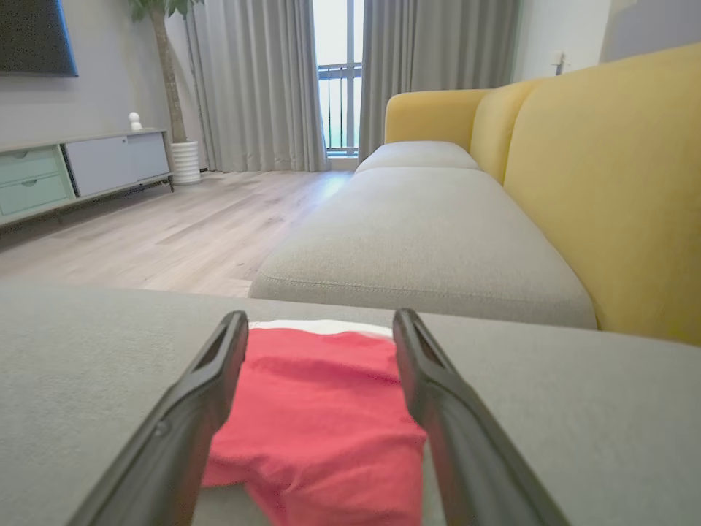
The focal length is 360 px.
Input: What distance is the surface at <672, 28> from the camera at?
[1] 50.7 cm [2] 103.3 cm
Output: [2]
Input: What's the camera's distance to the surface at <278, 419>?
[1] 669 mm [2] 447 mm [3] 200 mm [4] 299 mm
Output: [3]
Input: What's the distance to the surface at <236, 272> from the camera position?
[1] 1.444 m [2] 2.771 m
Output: [1]
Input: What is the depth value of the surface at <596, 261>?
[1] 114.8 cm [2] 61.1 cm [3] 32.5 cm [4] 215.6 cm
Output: [2]
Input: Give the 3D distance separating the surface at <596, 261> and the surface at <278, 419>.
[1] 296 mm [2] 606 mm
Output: [2]
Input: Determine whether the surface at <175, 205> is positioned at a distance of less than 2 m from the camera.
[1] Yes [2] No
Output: [2]
